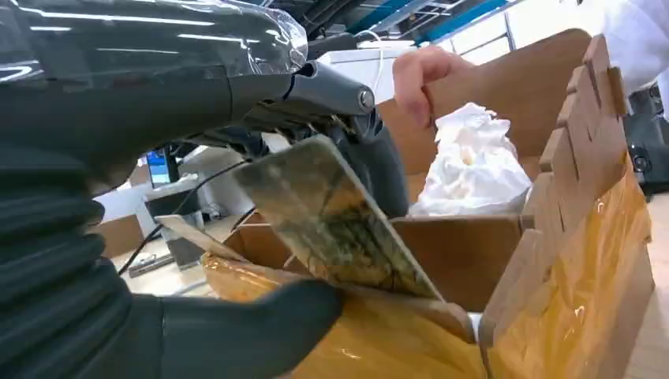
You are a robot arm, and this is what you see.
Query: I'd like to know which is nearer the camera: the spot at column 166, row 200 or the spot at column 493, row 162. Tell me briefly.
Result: The spot at column 493, row 162 is closest.
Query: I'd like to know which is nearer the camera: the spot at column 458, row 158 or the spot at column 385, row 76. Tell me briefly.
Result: The spot at column 458, row 158 is closest.
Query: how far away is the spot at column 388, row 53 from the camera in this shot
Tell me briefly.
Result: 473 millimetres from the camera.
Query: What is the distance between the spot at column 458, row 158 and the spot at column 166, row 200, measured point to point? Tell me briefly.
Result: approx 453 millimetres
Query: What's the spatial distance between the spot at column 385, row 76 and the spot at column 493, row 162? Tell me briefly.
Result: Straight line: 373 millimetres.
